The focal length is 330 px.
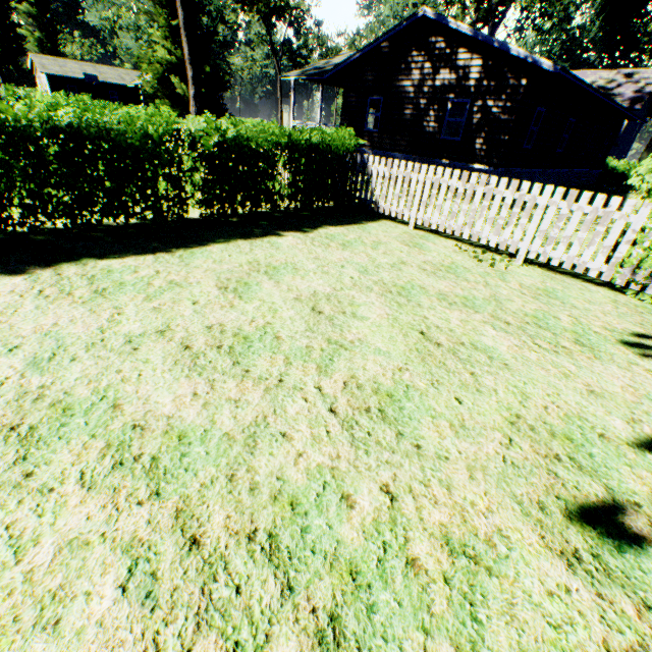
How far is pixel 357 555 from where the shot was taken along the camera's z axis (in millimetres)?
1699

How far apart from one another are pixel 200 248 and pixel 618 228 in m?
6.65

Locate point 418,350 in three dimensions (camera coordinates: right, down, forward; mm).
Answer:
(958, 259, 3387)

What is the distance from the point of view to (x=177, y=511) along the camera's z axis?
1.80 meters

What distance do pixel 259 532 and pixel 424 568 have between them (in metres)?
0.88

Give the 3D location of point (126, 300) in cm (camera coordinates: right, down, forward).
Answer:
(-227, -30, 371)

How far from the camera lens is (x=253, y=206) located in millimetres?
6715

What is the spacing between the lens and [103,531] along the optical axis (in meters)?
1.68

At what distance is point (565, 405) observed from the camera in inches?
113

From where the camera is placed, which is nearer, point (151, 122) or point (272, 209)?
point (151, 122)

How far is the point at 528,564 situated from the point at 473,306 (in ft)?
10.7

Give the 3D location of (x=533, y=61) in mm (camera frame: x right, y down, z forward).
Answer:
(7656, -9763, 12039)

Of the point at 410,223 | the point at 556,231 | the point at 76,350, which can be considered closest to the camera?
the point at 76,350

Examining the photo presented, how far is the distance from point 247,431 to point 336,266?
347cm

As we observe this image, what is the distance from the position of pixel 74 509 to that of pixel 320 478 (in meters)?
1.35

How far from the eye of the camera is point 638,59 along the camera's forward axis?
222ft

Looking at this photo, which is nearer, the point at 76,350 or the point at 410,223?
the point at 76,350

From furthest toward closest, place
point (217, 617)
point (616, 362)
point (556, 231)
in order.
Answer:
point (556, 231)
point (616, 362)
point (217, 617)

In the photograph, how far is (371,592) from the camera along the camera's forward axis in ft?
5.15

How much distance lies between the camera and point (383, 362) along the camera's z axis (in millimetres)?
3162

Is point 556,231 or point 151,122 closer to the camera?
point 151,122

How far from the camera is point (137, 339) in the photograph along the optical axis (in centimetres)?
310

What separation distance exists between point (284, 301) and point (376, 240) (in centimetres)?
339
